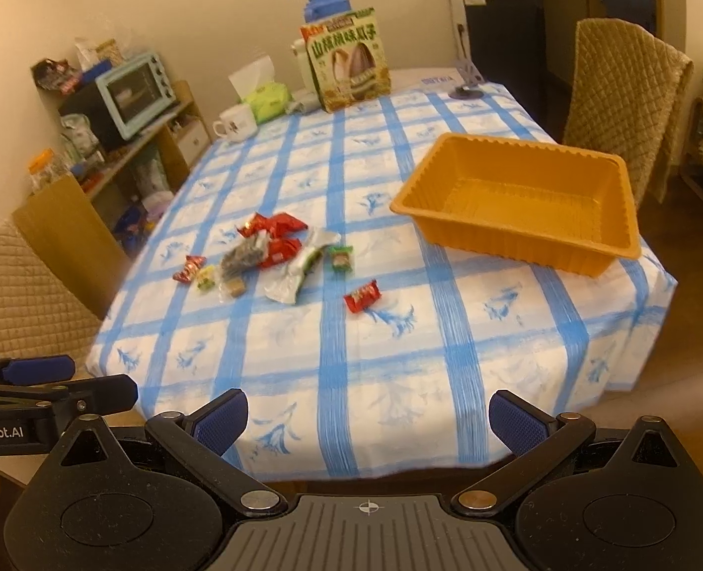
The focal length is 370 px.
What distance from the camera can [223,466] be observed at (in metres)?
0.065

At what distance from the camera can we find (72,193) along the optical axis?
0.862 meters

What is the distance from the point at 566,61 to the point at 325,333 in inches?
130.92

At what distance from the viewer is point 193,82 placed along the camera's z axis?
4.797 ft

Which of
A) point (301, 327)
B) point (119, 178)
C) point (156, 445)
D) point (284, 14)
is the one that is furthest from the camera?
point (119, 178)

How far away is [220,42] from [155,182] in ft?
2.273

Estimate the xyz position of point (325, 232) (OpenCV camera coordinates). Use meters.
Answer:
(-0.033, -0.068, 0.477)

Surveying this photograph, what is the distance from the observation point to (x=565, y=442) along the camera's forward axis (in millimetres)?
69

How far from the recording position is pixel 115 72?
106.3 cm

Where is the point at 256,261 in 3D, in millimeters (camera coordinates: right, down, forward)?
(-121, -31, 467)

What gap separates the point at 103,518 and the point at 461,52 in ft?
5.260

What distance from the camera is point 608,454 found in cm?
6.8

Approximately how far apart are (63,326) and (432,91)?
1282mm

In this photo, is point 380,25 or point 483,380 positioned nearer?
point 483,380

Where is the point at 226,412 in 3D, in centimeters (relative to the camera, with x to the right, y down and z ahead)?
(-4.1, 4.1, 11.1)

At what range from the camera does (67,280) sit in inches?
42.19

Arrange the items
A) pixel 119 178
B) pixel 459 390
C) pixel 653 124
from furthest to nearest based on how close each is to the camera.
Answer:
pixel 119 178, pixel 653 124, pixel 459 390

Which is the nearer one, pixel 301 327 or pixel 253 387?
pixel 253 387

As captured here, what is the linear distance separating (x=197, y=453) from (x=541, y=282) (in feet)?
1.261

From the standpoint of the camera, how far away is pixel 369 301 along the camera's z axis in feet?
1.301

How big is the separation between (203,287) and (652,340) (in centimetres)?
61.6

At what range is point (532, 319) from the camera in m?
0.340
